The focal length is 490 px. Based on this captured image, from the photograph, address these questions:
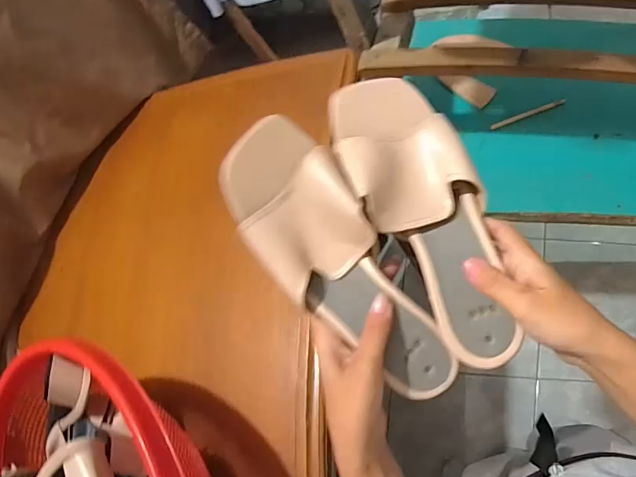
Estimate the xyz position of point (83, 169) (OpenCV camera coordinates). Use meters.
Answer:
(-0.522, -0.150, 0.953)

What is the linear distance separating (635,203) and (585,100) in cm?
21.4

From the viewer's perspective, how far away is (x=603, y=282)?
3.723 ft

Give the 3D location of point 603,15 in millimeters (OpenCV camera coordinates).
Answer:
(1028, -919, 1508)

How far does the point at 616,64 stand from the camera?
20.50 inches

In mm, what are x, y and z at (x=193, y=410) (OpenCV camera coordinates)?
(-199, 242, 674)

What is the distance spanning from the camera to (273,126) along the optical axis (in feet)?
1.14

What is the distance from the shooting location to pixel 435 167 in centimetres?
34.2

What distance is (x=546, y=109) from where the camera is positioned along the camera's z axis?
0.76 meters

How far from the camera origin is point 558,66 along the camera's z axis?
54.9 cm

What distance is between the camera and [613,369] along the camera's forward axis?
262 mm

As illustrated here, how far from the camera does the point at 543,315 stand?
0.27m

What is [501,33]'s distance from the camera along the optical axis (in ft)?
2.71
